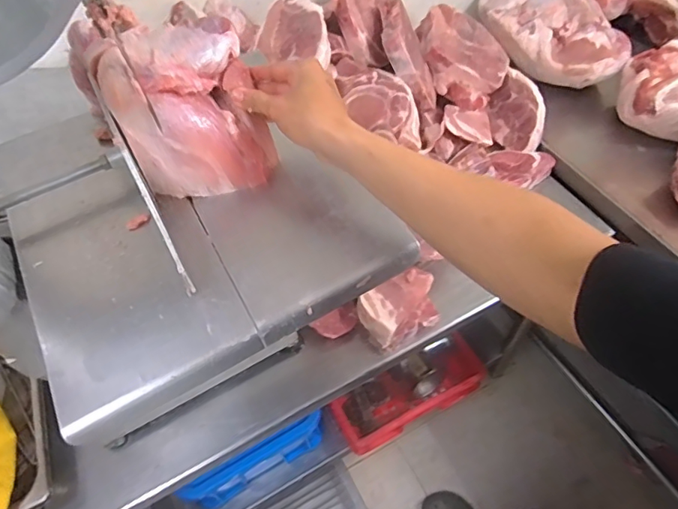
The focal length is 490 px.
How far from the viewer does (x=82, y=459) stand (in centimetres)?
78.7

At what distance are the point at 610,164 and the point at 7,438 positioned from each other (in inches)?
46.10

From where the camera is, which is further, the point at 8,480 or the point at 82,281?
the point at 8,480

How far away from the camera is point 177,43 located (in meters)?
0.482

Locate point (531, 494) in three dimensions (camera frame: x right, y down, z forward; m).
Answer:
(0.588, 0.730, 1.581)

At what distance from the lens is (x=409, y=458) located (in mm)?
1614

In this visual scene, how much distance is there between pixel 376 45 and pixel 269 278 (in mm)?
637

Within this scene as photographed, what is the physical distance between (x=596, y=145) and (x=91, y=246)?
99.4cm

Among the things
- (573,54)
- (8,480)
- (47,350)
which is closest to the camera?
(47,350)

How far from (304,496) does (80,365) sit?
1.316 meters

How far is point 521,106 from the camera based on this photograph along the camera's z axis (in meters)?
1.057

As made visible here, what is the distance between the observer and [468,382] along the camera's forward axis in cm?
140.3

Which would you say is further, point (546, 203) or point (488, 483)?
point (488, 483)

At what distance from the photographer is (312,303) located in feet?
1.630

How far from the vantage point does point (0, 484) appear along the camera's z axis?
0.673m

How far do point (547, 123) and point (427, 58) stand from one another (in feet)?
0.966

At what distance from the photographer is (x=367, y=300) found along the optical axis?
815mm

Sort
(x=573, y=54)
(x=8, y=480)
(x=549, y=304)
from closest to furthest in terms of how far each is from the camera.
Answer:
1. (x=549, y=304)
2. (x=8, y=480)
3. (x=573, y=54)

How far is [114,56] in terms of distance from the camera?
1.544ft

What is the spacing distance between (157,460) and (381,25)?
2.855ft

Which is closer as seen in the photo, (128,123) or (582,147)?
(128,123)

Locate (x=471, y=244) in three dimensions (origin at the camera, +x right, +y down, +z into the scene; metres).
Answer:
(0.108, -0.009, 0.406)

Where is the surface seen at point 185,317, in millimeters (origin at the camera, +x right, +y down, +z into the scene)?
(-153, 62, 490)
